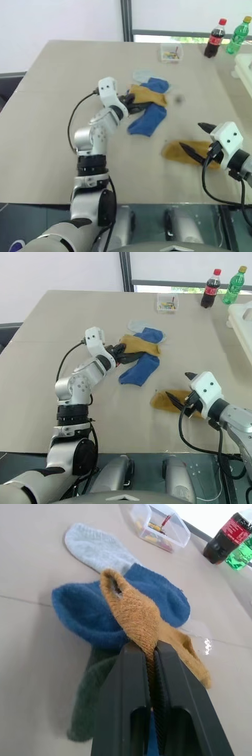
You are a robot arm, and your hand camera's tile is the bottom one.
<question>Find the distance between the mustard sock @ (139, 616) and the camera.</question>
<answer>Looks like 9.0 cm.</answer>
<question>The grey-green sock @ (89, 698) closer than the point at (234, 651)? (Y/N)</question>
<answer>Y.</answer>
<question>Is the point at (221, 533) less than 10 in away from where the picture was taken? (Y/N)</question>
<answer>N.</answer>
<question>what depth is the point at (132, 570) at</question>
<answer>It's roughly 25.2 cm from the lens.</answer>
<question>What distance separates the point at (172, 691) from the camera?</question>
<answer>Estimated at 6.3 cm.</answer>
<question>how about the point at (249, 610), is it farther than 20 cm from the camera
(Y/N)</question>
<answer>Y.</answer>
